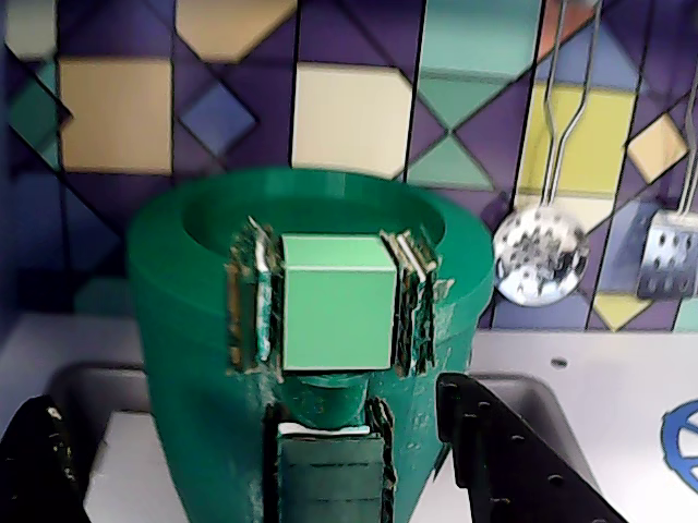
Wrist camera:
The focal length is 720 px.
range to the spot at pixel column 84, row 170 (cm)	32
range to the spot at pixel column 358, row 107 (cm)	32
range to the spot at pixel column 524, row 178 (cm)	35
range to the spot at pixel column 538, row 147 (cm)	34
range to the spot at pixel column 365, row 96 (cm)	32
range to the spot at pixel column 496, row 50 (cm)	32
